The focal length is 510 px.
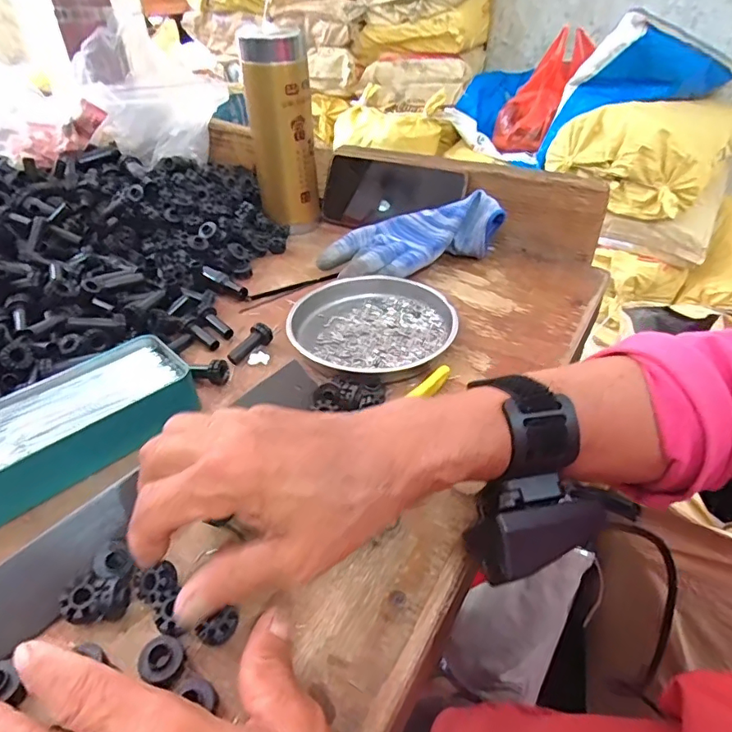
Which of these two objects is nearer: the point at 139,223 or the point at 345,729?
the point at 345,729

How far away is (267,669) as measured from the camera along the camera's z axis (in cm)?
20.9

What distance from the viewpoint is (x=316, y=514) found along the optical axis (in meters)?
0.205

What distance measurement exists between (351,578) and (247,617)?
53mm

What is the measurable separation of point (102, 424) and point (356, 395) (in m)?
0.156

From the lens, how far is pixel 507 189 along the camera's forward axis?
0.504 metres

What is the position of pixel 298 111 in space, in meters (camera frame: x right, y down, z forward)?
(-0.065, -0.245, 0.494)

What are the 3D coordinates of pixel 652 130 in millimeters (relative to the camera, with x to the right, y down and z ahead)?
(735, -605, 1317)

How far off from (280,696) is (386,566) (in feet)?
0.274

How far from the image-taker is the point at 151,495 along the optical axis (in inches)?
8.41

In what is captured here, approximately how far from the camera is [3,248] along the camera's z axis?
0.435 metres

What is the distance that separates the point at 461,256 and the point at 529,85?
141.1cm

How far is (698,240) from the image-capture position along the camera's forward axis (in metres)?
1.421

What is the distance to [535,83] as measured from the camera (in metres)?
1.587

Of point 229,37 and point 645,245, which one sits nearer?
point 645,245

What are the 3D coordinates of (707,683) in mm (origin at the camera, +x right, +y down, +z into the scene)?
(234, 217, 352)

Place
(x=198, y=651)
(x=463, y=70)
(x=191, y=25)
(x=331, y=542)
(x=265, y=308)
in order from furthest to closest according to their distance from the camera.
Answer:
(x=191, y=25), (x=463, y=70), (x=265, y=308), (x=198, y=651), (x=331, y=542)

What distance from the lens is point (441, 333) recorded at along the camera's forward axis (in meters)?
0.411

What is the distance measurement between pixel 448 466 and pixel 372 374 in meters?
0.141

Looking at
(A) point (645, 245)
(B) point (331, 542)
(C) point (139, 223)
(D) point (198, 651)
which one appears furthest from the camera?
(A) point (645, 245)

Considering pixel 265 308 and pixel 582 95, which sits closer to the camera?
pixel 265 308

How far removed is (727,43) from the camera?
162.3cm

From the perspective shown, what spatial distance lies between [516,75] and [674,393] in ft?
6.529
